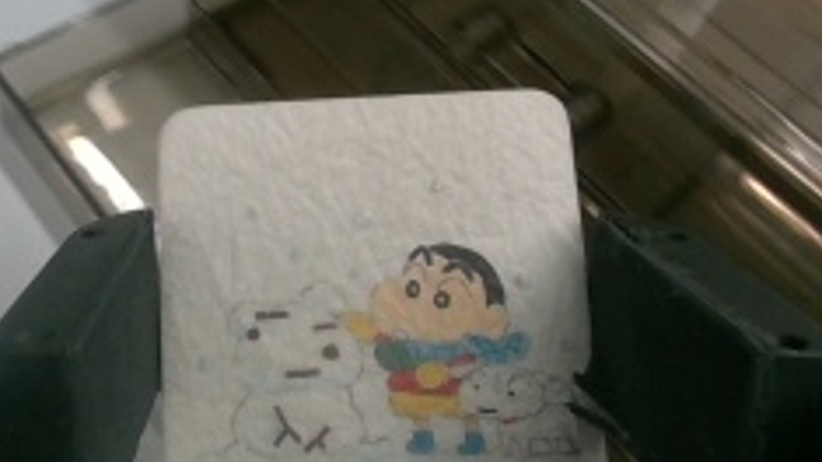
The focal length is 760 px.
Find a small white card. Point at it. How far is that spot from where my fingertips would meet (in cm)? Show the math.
Where the fingertips would meet: pixel (366, 267), depth ≈ 11.2 cm
Small white card: pixel (372, 253), depth ≈ 8.8 cm
Forward = object depth - fingertip depth = 8.8 - 11.2 = -2.4 cm
Right of the fingertips ≈ -0.1 cm
Down from the fingertips ≈ -0.3 cm
Total distance = √(forward² + right² + down²) = √((-2.4)² + (-0.1)² + (-0.3)²) = 2.4 cm
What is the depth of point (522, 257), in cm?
8.8
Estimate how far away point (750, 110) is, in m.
0.127
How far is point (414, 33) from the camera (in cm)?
17.4
